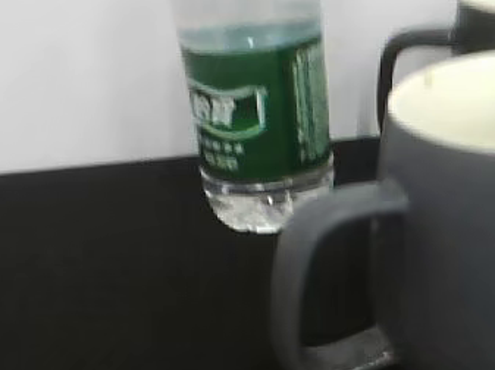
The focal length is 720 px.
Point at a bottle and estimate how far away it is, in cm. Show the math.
Pixel: (247, 18)
Opposite edges: (190, 101), (326, 92)
Size in pixels = sqrt((326 - 190)**2 + (101 - 92)**2) = 136 px
Actual size ~ 5.5 cm
Depth = focal length * actual size / size in pixels = 720 * 5.5 / 136 = 29.1 cm
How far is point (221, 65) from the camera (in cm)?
27.7
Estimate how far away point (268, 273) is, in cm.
28.2
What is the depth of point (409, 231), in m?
0.186
